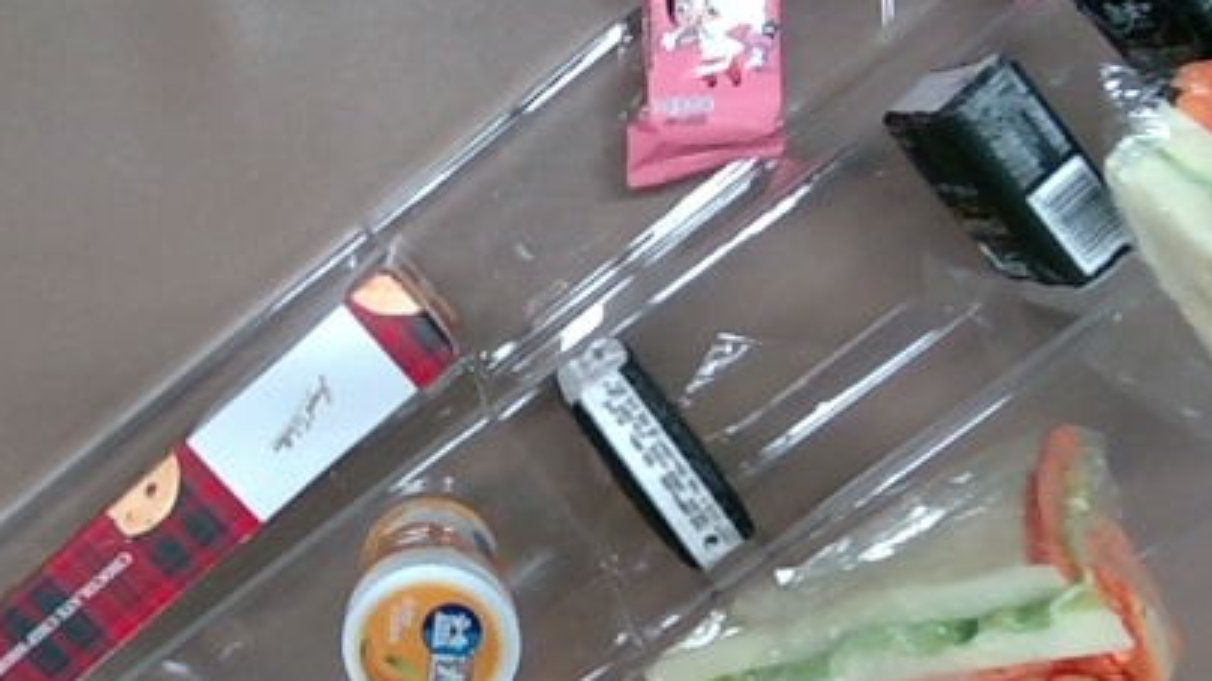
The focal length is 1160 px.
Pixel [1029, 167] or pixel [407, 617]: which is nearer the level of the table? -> pixel [1029, 167]
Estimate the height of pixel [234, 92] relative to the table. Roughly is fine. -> 0.00 m
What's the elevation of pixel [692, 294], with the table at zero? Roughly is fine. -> 0.00 m
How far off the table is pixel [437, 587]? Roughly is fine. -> 0.17 m
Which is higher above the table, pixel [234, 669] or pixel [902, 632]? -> pixel [902, 632]
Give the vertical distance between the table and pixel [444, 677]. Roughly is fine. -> 0.17 m
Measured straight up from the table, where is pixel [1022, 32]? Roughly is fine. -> 0.06 m
